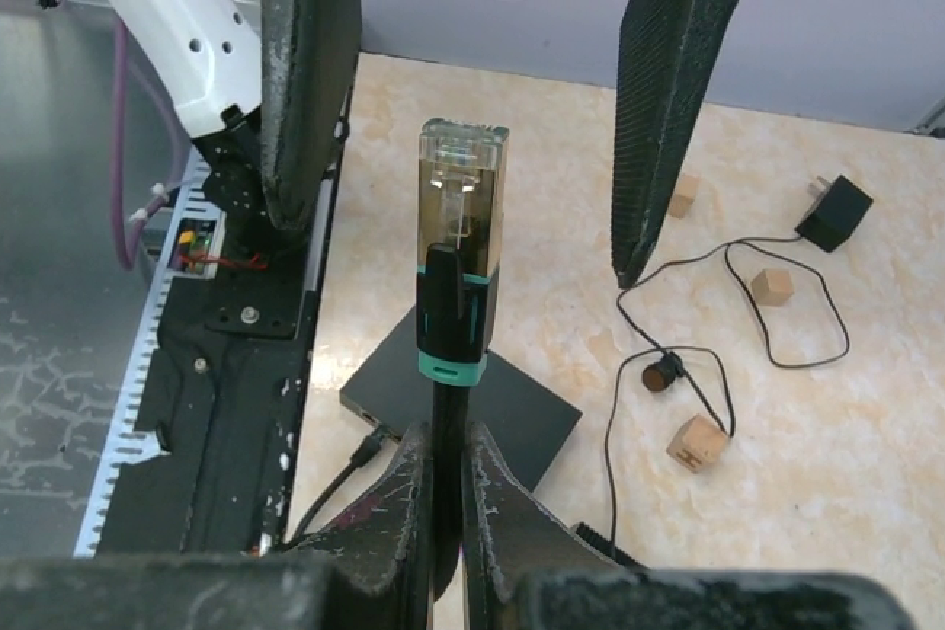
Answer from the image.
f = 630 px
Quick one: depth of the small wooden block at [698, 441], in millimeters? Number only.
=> 486
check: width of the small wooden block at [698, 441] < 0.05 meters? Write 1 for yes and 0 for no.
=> 1
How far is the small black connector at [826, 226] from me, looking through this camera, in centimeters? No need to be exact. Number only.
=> 62
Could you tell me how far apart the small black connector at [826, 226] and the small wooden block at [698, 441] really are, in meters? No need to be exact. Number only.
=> 0.29
